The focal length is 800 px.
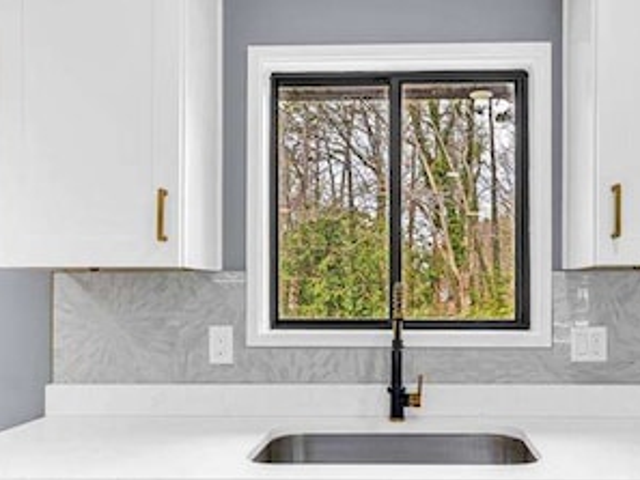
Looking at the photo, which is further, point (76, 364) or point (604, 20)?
point (76, 364)

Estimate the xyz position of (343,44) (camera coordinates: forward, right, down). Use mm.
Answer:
(2353, 73, -569)

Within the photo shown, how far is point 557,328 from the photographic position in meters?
2.24

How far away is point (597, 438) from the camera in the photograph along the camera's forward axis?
1.90m

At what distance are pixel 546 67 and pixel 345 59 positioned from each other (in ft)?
1.91

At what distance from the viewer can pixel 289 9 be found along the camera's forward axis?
7.79 feet

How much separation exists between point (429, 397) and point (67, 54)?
1316mm

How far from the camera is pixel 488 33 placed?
7.57 feet

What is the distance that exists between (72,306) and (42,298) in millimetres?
106

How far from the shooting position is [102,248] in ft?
6.61

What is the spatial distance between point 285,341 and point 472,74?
0.97 m

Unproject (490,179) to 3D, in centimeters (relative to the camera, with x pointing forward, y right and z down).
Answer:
(242, 52, -18)

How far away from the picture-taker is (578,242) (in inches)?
81.4

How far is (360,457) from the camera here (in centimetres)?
215

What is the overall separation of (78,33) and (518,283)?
1.38 metres

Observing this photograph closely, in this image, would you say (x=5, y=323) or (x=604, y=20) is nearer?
(x=604, y=20)

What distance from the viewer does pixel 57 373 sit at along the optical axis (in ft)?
7.77

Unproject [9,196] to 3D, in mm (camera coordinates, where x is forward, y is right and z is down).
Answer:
(2044, -766, -104)

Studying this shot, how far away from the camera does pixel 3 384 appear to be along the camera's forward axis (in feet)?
7.95

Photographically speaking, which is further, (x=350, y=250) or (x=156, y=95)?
(x=350, y=250)

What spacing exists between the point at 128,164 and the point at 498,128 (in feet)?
3.62
